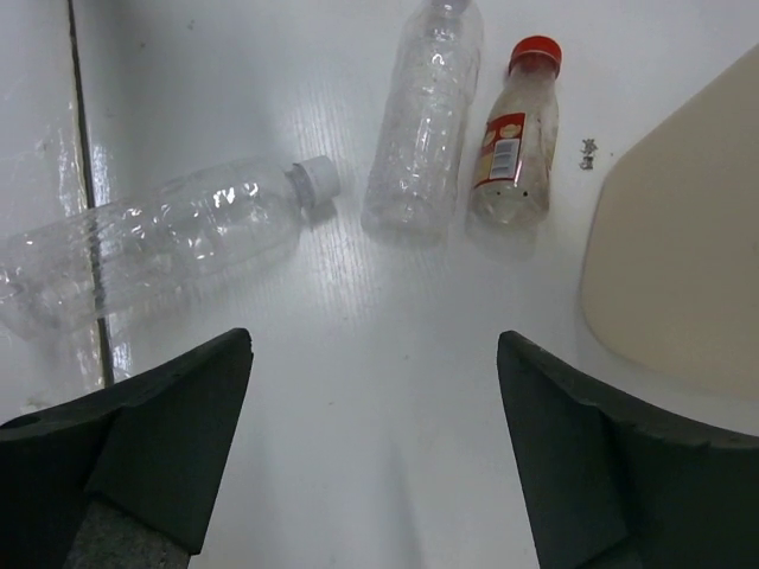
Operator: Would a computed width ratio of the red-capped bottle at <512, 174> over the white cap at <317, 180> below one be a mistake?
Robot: Yes
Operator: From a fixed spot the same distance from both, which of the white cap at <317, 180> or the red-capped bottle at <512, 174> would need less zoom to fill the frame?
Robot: The red-capped bottle
